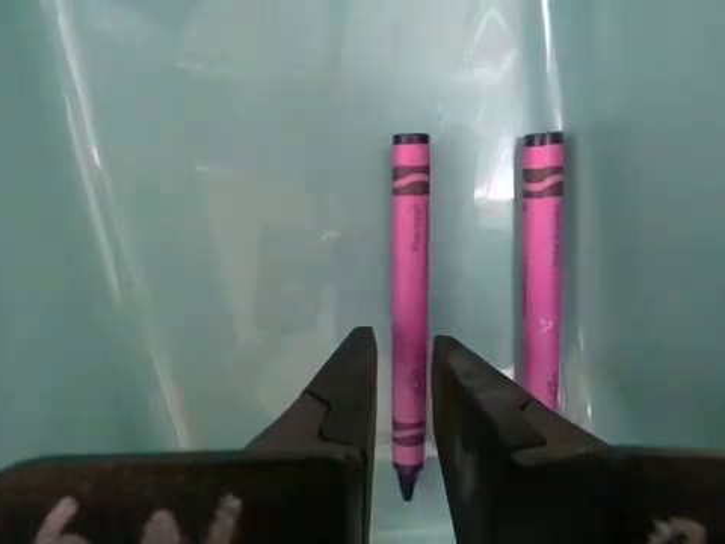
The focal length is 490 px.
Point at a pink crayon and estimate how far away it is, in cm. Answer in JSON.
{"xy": [411, 144], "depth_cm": 10.7}
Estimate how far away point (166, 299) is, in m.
0.132
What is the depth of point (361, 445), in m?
0.062
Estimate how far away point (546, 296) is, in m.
0.111
